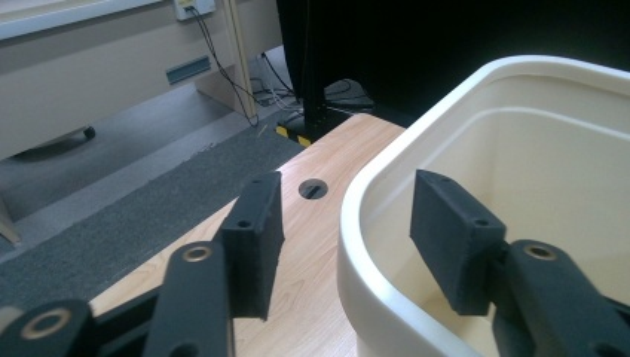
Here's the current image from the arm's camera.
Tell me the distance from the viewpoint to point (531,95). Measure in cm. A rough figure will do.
19
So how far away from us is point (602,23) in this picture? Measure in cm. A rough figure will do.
88
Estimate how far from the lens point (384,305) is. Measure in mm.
68
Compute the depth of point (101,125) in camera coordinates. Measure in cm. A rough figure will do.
178
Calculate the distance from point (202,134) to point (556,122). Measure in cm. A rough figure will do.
168
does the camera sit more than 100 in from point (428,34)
no
